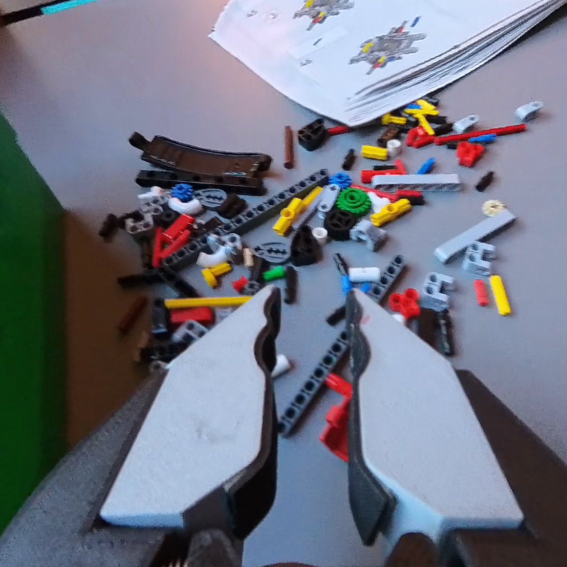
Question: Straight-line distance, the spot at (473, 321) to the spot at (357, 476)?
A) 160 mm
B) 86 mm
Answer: A) 160 mm

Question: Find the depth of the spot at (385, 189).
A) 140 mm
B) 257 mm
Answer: B) 257 mm

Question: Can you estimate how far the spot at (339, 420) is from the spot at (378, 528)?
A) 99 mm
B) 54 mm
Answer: A) 99 mm

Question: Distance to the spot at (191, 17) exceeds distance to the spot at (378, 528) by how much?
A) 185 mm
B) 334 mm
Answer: B) 334 mm

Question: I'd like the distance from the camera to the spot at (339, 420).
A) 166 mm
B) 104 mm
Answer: A) 166 mm

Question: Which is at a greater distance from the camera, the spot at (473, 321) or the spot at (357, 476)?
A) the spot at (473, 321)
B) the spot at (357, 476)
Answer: A) the spot at (473, 321)

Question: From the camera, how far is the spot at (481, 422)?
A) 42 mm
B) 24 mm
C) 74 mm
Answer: C) 74 mm

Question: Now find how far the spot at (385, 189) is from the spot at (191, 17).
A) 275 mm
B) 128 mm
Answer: A) 275 mm

